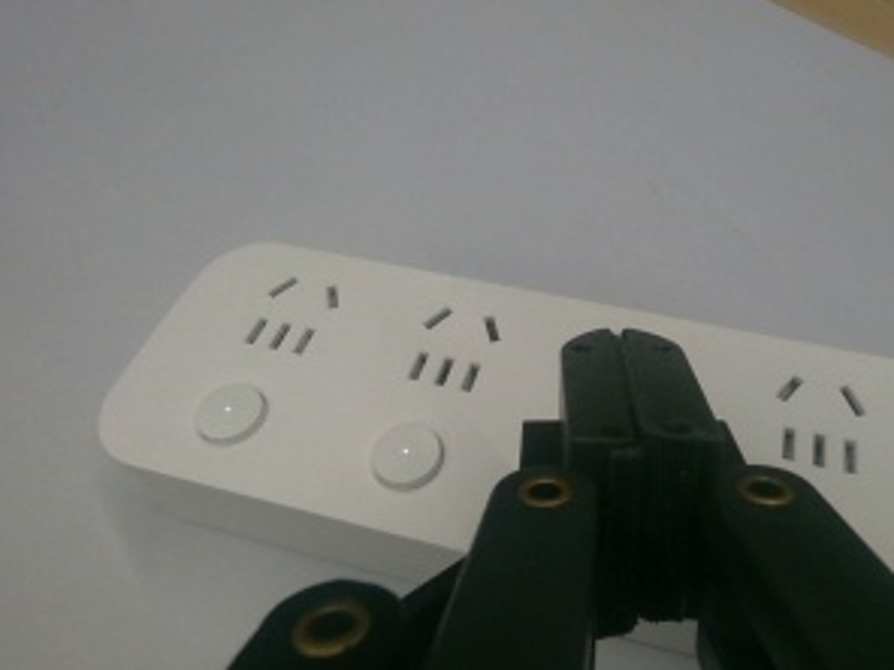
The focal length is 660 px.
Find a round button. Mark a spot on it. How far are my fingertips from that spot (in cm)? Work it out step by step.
Where the fingertips would meet: pixel (597, 381), depth ~ 11.2 cm
Round button: pixel (234, 405), depth ~ 14.5 cm
Forward = object depth - fingertip depth = 14.5 - 11.2 = 3.3 cm
Right of the fingertips ~ -7.8 cm
Down from the fingertips ~ 0.7 cm
Total distance = sqrt(forward**2 + right**2 + down**2) = sqrt(3.3**2 + (-7.8)**2 + 0.7**2) = 8.5 cm
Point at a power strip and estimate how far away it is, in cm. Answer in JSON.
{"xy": [330, 387], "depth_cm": 14.9}
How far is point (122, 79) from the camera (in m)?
0.279
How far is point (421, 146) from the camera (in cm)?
25.1
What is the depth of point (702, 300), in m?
0.205
